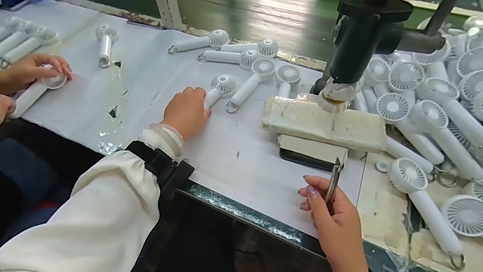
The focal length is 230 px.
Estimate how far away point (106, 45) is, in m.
0.605
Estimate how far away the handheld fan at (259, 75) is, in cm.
52.5
